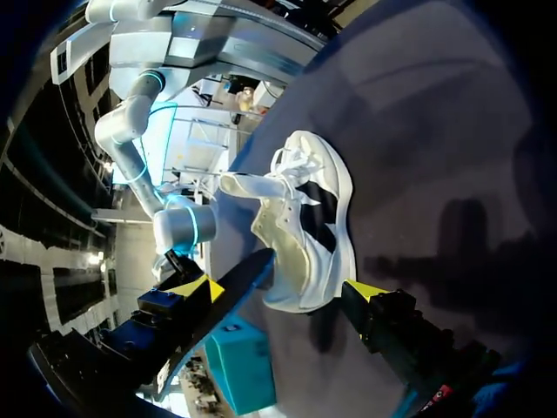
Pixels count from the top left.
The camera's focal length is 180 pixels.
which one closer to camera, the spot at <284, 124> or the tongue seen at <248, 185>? the tongue seen at <248, 185>
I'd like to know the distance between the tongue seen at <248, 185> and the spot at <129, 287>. 742.3 centimeters
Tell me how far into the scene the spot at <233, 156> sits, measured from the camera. 304.4 centimeters
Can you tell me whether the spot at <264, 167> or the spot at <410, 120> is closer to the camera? the spot at <410, 120>
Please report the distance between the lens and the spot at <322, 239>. 21.8 centimeters
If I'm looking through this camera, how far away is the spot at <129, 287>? 462.4 centimeters
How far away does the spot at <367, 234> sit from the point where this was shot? 22.6 centimeters
